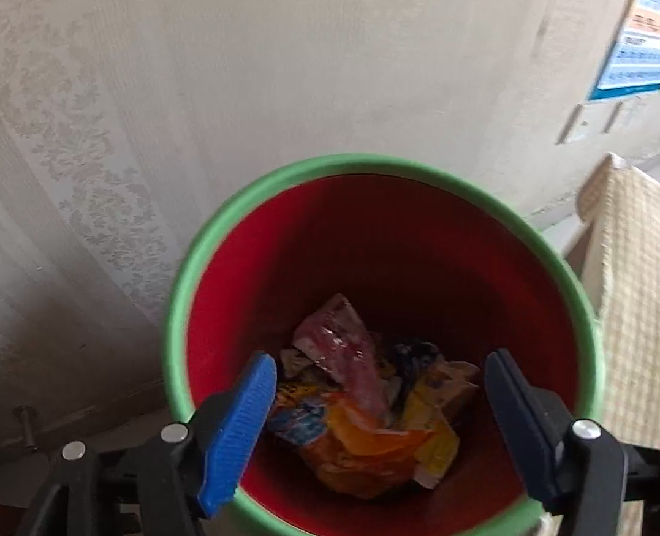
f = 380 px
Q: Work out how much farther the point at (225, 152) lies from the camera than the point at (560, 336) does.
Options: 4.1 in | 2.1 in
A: 4.1 in
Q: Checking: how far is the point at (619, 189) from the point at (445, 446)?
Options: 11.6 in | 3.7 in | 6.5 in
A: 11.6 in
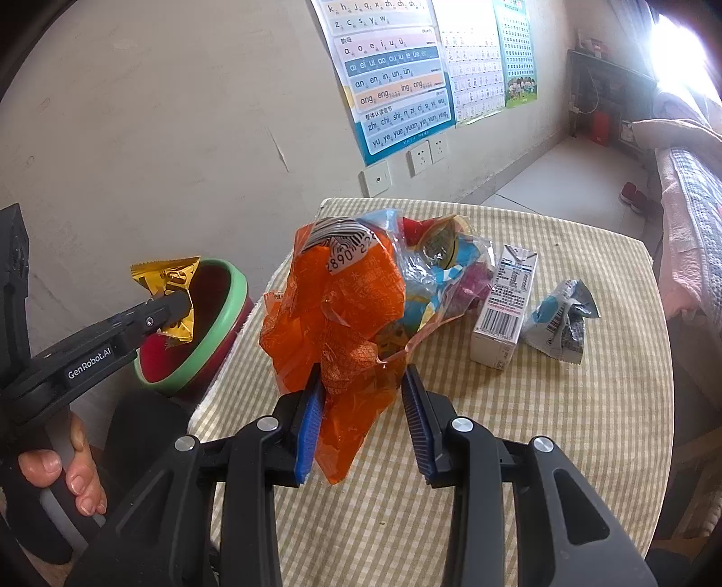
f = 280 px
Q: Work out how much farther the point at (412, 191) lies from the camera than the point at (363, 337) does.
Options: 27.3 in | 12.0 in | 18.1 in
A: 27.3 in
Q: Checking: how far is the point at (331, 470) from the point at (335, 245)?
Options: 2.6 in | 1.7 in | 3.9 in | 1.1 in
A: 3.9 in
